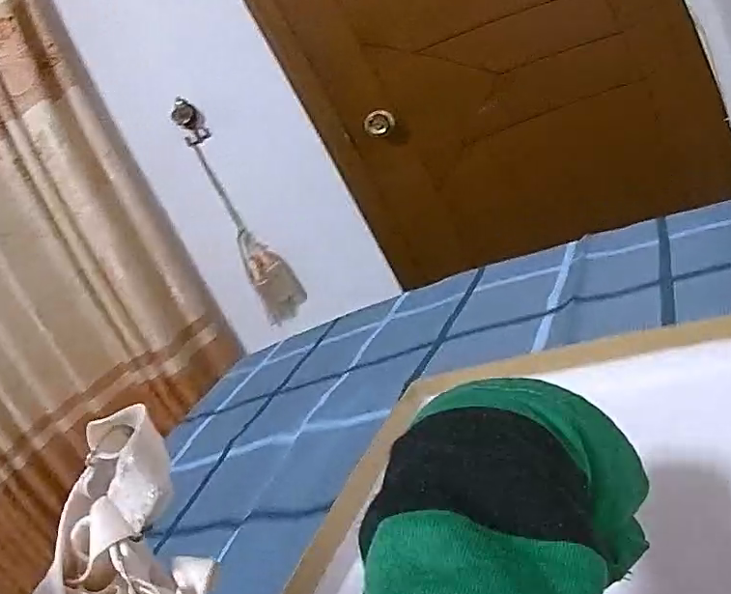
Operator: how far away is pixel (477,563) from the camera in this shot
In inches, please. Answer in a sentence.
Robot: The camera depth at pixel (477,563) is 2.9 in.
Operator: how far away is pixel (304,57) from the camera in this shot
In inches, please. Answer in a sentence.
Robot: The camera depth at pixel (304,57) is 44.8 in.
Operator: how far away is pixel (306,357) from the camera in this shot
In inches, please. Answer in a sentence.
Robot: The camera depth at pixel (306,357) is 24.0 in.
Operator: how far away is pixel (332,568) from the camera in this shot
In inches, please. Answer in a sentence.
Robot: The camera depth at pixel (332,568) is 10.2 in.
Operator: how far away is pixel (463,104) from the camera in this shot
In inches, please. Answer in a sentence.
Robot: The camera depth at pixel (463,104) is 43.1 in.
